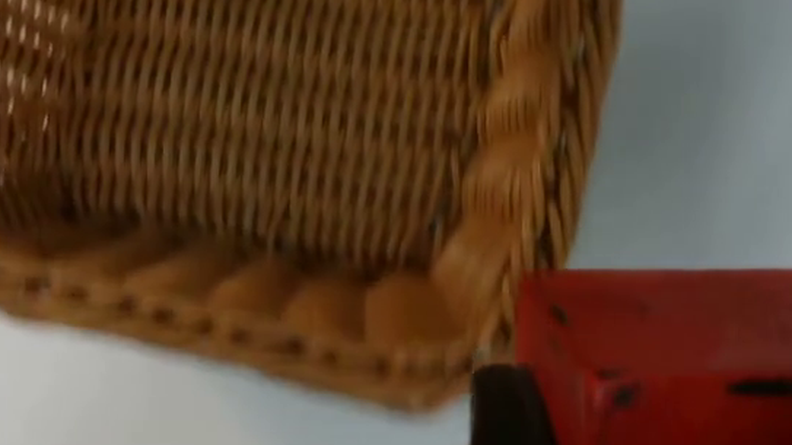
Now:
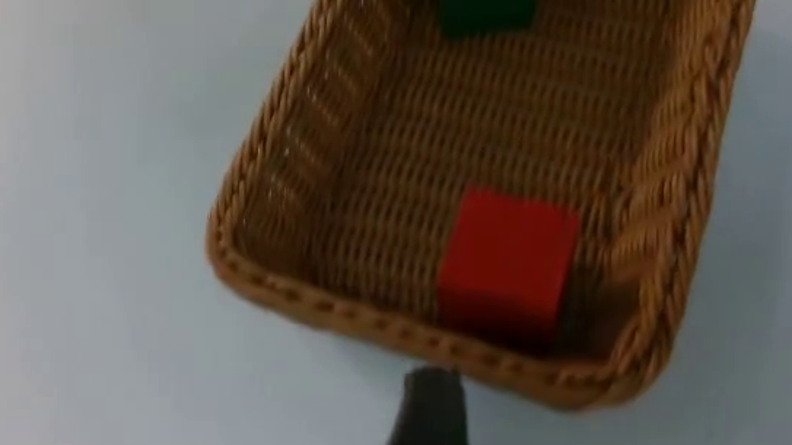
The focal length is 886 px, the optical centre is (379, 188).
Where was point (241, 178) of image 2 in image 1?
out of view
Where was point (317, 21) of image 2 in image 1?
out of view
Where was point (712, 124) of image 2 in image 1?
out of view
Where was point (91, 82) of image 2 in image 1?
out of view
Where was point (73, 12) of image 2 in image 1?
out of view
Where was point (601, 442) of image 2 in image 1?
hidden
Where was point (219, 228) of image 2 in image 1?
out of view
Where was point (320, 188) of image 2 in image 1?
[60, 54]
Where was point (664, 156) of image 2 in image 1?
out of view
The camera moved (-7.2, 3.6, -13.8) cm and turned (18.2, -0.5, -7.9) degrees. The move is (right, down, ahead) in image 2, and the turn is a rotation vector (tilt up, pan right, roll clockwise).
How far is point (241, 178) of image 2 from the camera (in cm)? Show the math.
Same point in image 1: out of view, so can't triangulate
Estimated depth ≈ 38.4 cm
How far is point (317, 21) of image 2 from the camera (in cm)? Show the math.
Same point in image 1: out of view, so can't triangulate
Estimated depth ≈ 42.3 cm
